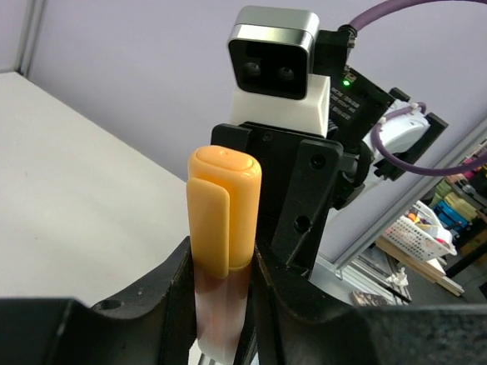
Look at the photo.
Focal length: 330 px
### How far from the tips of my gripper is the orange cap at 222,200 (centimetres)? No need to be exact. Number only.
5

